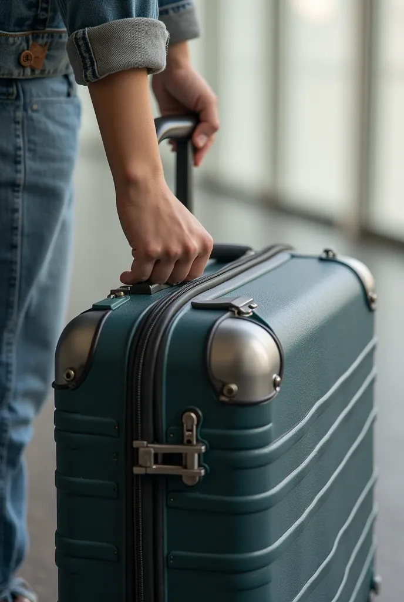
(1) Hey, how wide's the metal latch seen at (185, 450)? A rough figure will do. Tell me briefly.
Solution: Best guess: 8 centimeters.
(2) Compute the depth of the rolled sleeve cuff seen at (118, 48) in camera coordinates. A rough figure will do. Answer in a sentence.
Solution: The rolled sleeve cuff seen at (118, 48) sits about 149 centimeters away.
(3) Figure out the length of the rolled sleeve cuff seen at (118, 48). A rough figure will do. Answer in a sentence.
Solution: My estimate is 11 centimeters.
